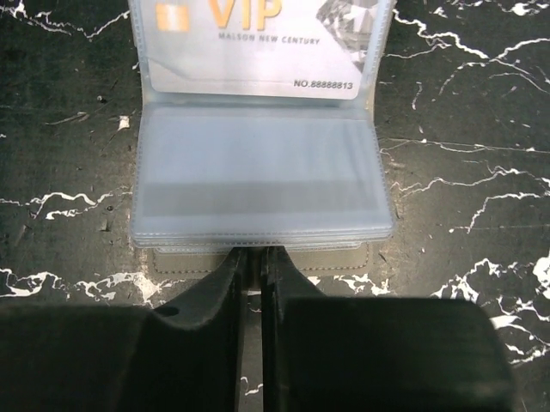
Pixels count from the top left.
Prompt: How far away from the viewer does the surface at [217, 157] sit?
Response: Approximately 4.9in.

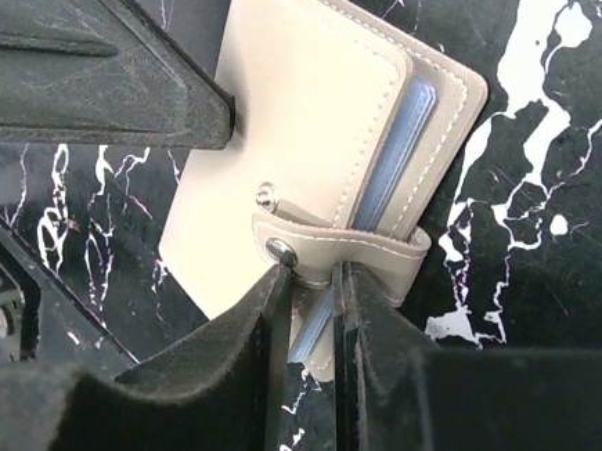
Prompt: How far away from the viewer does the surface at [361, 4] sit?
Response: Approximately 5.6in.

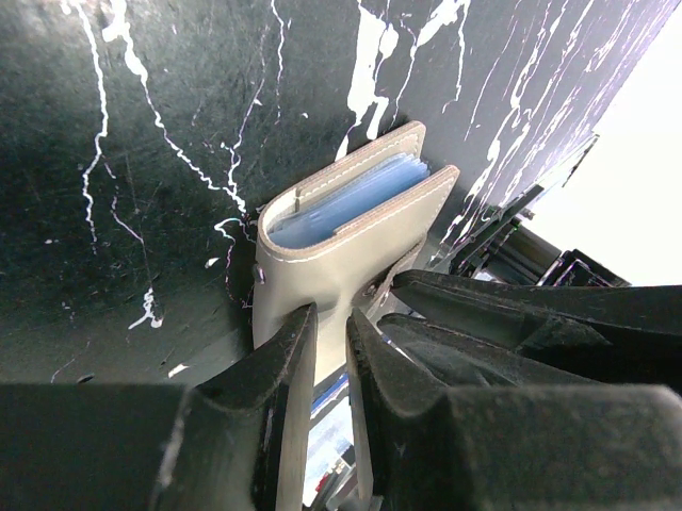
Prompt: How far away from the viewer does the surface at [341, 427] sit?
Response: Approximately 19.4in.

